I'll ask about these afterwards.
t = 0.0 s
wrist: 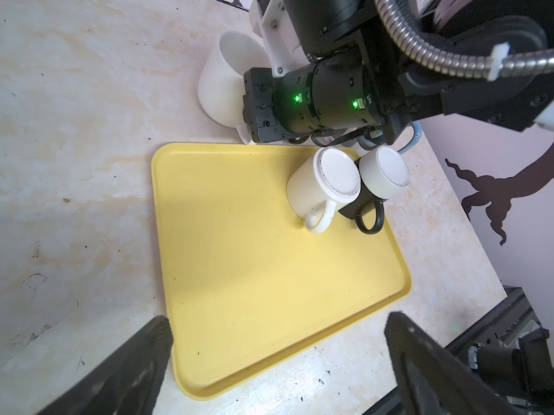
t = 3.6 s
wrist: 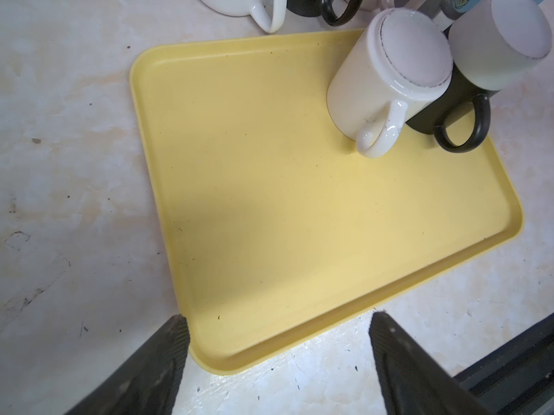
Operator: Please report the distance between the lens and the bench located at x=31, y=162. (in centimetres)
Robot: 18.4 cm
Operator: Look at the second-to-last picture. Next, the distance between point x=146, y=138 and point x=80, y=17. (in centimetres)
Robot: 20.0 cm
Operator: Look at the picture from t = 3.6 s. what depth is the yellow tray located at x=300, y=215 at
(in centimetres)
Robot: 22.3 cm
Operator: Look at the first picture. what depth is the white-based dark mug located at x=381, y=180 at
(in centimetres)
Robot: 33.0 cm
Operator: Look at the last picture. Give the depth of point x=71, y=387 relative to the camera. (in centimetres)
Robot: 16.9 cm
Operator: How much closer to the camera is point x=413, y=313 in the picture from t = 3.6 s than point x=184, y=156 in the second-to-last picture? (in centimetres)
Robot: 7.3 cm
